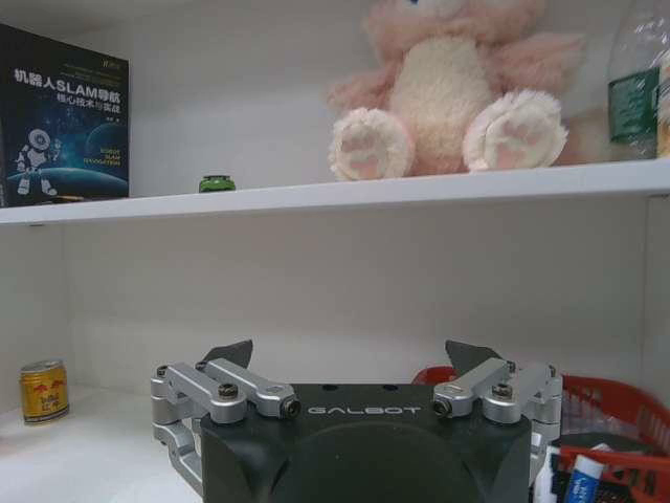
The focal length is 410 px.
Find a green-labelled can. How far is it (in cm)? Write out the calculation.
Position in the image: (217, 182)
Edges: (198, 184), (233, 182)
Apparent size = √((233 − 198)² + (184 − 182)²) = 35 px
True size ≈ 3.6 cm
Depth = focal length × true size ÷ apparent size = 410 × 3.6 ÷ 35 = 42.2 cm
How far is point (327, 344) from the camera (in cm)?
62.3
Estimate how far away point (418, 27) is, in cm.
41.5
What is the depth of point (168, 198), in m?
0.405
